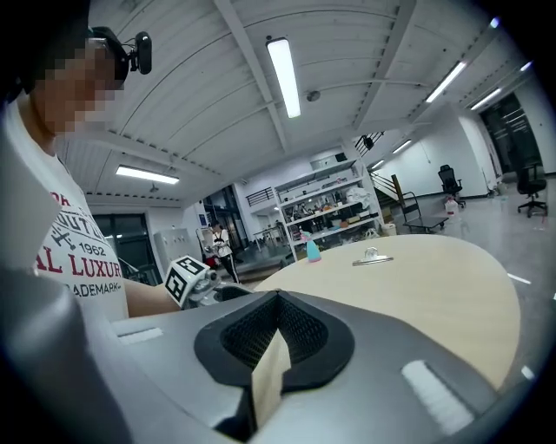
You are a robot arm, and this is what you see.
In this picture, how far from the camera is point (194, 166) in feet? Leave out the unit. 7.9
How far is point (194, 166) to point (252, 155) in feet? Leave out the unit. 4.5
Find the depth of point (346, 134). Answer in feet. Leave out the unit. 8.9
